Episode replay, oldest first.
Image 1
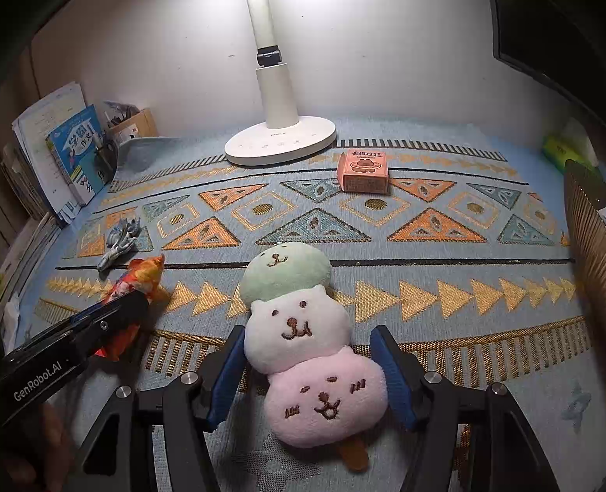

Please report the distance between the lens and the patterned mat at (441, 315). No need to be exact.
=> That's 0.12 m.
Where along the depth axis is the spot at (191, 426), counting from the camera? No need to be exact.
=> Looks like 0.05 m.
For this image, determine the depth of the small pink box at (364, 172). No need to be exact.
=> Close to 0.19 m.
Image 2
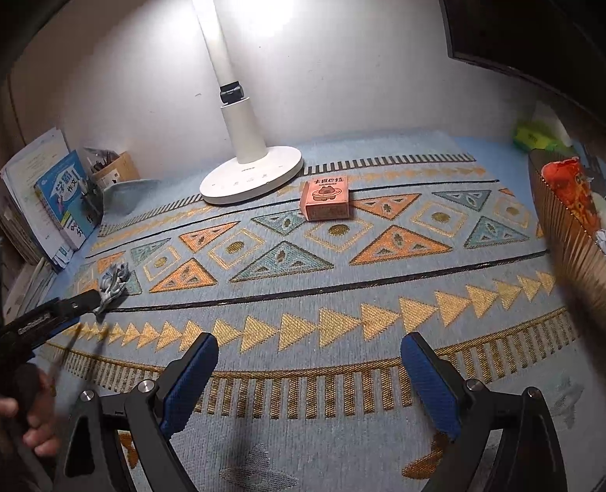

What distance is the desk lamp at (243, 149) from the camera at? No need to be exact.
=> Its depth is about 0.33 m.
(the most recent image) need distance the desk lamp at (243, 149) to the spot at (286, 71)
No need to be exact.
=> I get 0.15 m.
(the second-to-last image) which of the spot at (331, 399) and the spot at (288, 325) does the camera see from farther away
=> the spot at (288, 325)
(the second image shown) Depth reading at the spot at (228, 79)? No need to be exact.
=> I'd estimate 0.26 m.
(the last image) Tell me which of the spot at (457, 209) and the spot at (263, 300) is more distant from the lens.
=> The spot at (457, 209) is the farther one.
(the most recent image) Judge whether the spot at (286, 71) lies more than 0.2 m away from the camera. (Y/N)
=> Y
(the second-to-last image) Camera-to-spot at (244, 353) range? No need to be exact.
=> That's 0.10 m.
